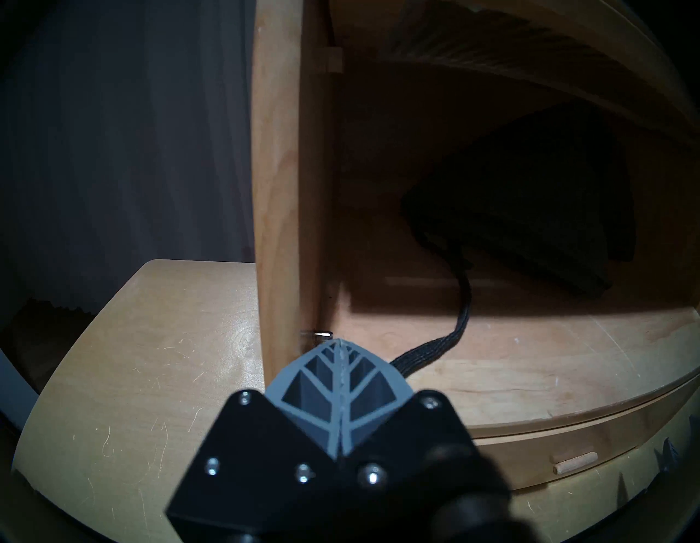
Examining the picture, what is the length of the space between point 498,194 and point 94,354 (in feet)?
1.689

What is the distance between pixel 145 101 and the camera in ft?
2.408

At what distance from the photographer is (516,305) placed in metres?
0.170

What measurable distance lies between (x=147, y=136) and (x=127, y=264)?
605mm

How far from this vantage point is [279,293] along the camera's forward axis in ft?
0.285

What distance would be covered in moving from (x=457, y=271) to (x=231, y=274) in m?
0.402

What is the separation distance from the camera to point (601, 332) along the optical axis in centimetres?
14.7

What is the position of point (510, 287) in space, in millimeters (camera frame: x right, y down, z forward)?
(119, 13, 184)

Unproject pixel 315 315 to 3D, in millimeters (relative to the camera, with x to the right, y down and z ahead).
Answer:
(-15, 23, 132)

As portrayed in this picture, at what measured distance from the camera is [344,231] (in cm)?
24.8

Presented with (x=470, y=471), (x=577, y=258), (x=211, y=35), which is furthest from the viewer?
(x=211, y=35)

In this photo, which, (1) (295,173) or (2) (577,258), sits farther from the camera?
(2) (577,258)

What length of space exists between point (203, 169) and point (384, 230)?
0.881 m

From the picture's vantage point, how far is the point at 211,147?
0.838 m

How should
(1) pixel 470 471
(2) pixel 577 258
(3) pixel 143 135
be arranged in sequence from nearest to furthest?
1. (1) pixel 470 471
2. (2) pixel 577 258
3. (3) pixel 143 135

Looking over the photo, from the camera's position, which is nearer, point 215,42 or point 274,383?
point 274,383

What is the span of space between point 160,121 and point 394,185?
889 millimetres

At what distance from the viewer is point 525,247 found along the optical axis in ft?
0.582

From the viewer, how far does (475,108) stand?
1.098ft

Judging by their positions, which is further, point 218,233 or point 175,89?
point 218,233

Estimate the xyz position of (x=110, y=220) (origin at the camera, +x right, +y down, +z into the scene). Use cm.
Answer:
(-98.3, -20.8, 96.1)

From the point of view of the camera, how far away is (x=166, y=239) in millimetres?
1027

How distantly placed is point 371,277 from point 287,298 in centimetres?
11.0
